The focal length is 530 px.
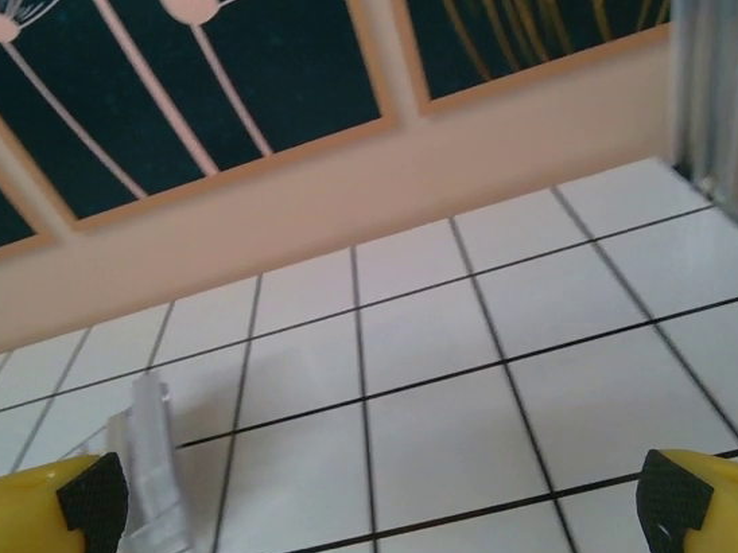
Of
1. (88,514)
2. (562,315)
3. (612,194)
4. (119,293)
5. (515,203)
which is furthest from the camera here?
(119,293)

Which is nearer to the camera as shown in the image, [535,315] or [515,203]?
[535,315]

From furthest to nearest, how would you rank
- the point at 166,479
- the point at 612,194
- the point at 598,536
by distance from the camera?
the point at 612,194 > the point at 166,479 > the point at 598,536

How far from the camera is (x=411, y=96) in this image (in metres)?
0.463

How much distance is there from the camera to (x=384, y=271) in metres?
0.484

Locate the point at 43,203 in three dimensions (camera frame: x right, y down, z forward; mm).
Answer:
(-305, -68, 495)

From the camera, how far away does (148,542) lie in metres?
0.282

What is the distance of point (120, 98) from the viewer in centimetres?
44.7

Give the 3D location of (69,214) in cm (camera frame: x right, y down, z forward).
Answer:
(-28.5, -5.9, 50.3)

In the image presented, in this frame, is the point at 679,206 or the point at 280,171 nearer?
the point at 679,206

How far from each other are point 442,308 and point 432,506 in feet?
0.541

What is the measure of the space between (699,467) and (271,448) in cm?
32.0

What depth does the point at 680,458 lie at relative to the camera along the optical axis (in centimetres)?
8.1

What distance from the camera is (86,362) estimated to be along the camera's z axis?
1.696 feet

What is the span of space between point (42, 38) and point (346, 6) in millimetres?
241

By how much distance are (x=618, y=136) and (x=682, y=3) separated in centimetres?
11.3

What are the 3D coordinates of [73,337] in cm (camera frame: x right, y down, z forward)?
(-31.5, 6.5, 56.2)

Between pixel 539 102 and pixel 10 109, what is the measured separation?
45.5 centimetres

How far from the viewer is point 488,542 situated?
27.1 centimetres

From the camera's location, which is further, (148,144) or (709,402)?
(148,144)

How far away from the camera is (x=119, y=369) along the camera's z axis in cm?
49.1

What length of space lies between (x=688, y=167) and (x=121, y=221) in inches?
21.06

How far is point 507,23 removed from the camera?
43.6cm
